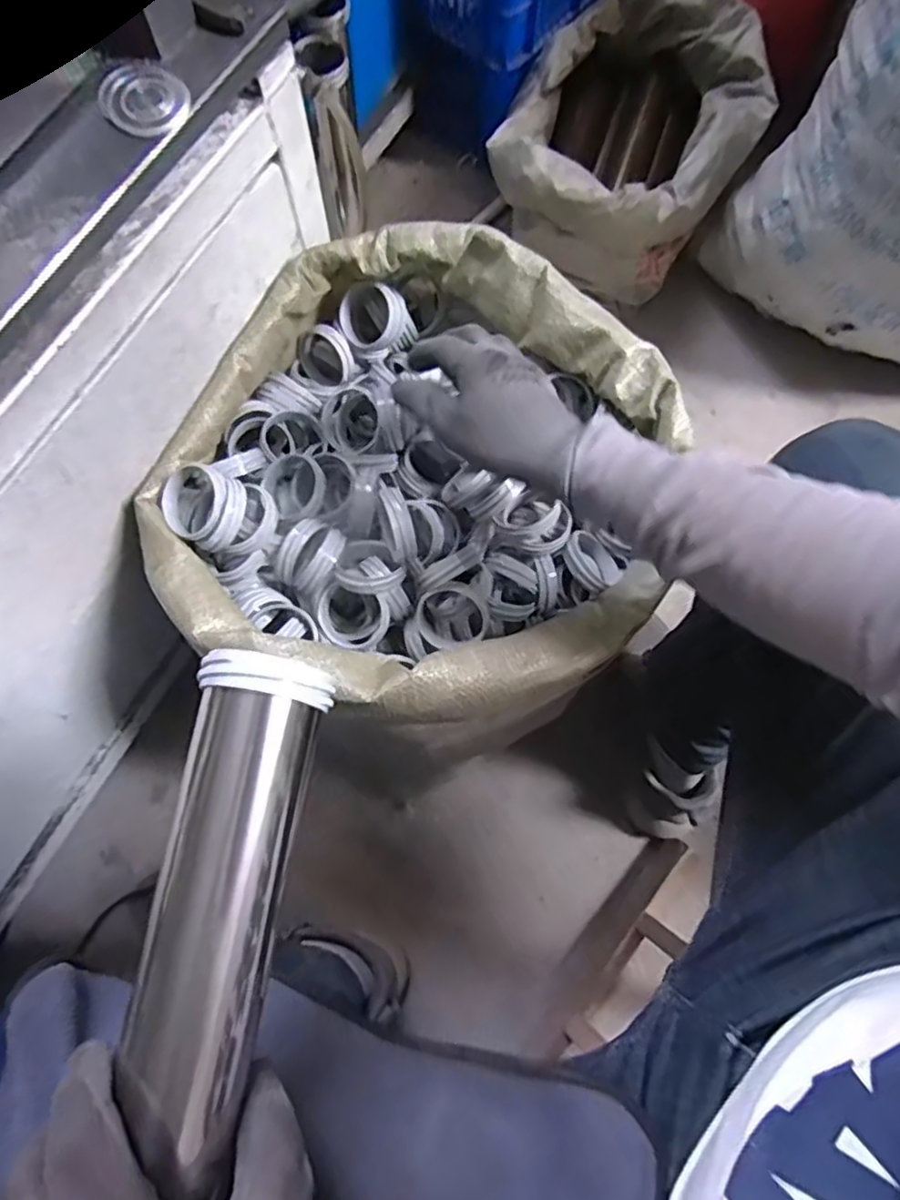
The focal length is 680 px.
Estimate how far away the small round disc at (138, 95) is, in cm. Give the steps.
Edge pixels: (97, 100), (191, 100)
True size: about 6.0 cm
Size in the image = 191 - 97 = 94 px
Depth = focal length * true size / size in the image = 680 * 6.0 / 94 = 43.4 cm
